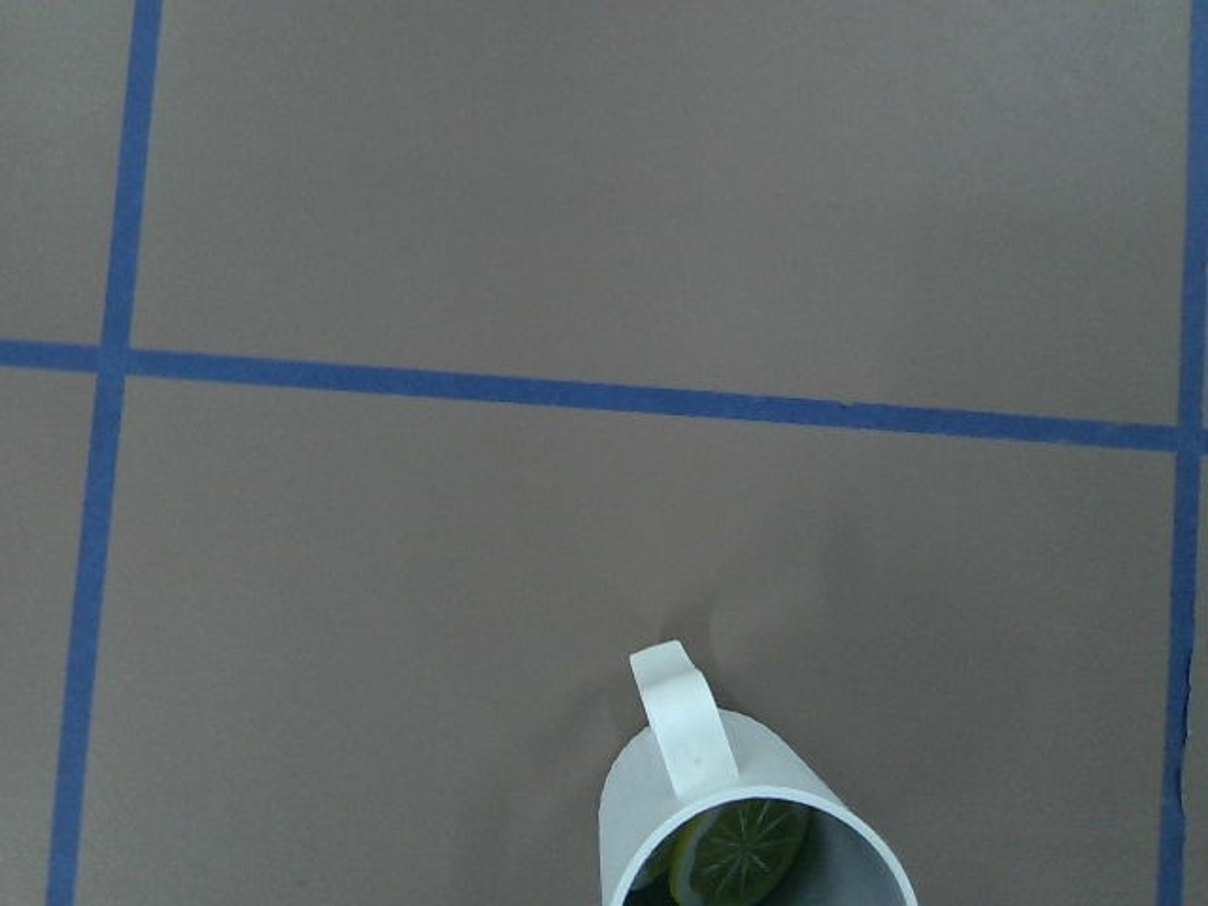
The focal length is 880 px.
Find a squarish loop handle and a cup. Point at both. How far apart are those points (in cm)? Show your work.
Squarish loop handle: at (676, 699), depth ≈ 23.8 cm
Cup: at (703, 755), depth ≈ 23.5 cm
Gap in the image plane ≈ 1.6 cm
Depth gap = 23.8 - 23.5 = 0.3 cm
Straight-line distance = sqrt(gap in the image plane^2 + depth gap^2) = sqrt(1.6^2 + 0.3^2) = 1.6 cm
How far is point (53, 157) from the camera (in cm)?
31.6
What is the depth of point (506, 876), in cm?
31.3
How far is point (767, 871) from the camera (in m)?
0.30
